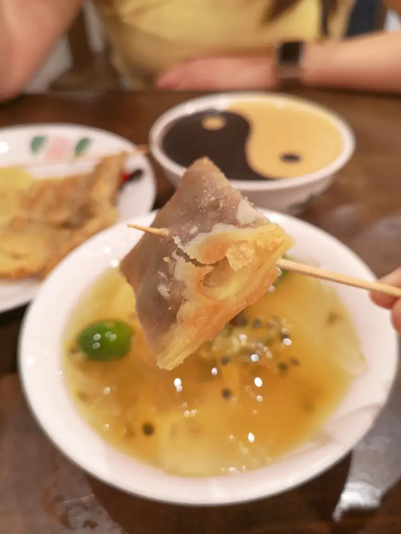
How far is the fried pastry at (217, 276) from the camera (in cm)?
15.6
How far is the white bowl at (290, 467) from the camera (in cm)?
18.0
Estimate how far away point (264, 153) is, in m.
0.312
